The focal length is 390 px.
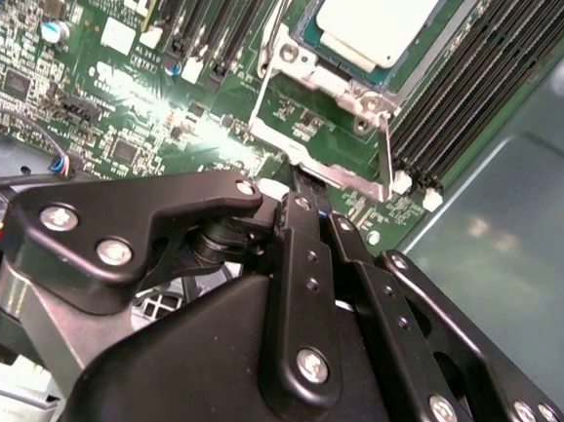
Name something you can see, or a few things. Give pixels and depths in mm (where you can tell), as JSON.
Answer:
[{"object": "cpu cover", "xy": [341, 176]}, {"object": "motherboard", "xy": [108, 116], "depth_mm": 191}]

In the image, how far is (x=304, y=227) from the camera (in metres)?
0.114

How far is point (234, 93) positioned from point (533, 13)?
0.140 meters

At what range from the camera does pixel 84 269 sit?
0.063m

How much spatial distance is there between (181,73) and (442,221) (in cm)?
15.7

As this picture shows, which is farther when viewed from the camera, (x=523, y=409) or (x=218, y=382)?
(x=523, y=409)

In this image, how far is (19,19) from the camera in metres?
0.167

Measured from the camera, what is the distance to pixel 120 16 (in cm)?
16.8

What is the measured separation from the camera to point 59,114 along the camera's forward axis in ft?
0.620

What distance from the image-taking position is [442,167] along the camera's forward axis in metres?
0.205

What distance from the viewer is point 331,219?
0.431 ft

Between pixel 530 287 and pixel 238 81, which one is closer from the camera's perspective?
pixel 530 287

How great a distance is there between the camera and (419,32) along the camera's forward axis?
6.84 inches

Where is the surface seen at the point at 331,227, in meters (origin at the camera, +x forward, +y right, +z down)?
(0.127, 0.016, 0.005)

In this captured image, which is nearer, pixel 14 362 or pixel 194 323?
pixel 194 323

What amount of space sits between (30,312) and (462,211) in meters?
0.196

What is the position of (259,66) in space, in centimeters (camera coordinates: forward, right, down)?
(17.9, -1.1, -6.8)
